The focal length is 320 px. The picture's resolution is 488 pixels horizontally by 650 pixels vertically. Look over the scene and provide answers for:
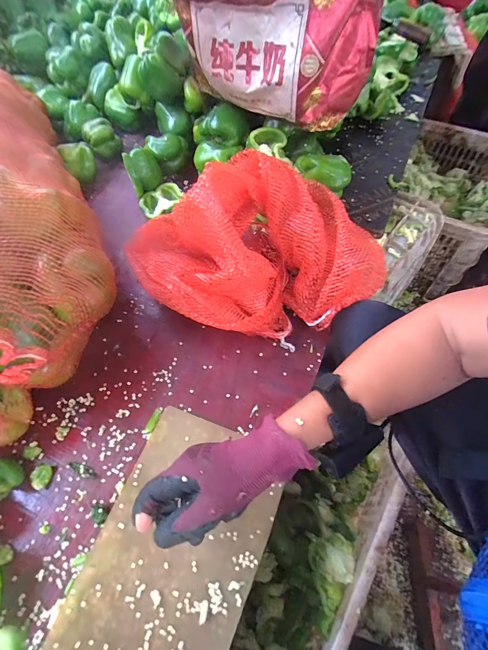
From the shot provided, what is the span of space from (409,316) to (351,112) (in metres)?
0.65

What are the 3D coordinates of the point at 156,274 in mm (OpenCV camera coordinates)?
(-128, -75, 468)

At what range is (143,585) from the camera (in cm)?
35.0

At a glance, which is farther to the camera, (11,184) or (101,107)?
(101,107)

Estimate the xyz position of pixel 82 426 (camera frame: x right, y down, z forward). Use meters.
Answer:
(-0.227, 0.143, 0.445)

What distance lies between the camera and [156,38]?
595 millimetres

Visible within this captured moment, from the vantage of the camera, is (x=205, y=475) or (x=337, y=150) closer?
(x=205, y=475)

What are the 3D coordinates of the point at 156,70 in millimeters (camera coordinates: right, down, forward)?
(-167, -485, 603)

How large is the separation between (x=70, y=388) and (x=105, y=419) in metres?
0.08

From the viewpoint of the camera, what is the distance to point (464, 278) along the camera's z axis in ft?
2.62

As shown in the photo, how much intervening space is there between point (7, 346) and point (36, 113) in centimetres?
51.2

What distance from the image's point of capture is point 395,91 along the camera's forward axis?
0.79 m

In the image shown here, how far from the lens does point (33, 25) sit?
2.557 ft

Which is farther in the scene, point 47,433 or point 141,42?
point 141,42

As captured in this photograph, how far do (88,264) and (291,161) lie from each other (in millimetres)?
447

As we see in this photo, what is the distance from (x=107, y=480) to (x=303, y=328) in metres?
0.34

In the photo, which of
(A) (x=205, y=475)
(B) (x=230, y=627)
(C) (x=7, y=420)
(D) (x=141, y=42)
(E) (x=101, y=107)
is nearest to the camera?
(A) (x=205, y=475)

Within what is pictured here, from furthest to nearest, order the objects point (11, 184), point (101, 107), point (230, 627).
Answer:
point (101, 107) → point (11, 184) → point (230, 627)

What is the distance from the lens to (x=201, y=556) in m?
0.36

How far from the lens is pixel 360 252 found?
1.399 feet

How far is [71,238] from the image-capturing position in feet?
1.28

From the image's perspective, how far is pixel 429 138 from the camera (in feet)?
3.00

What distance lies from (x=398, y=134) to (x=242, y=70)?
1.342 feet
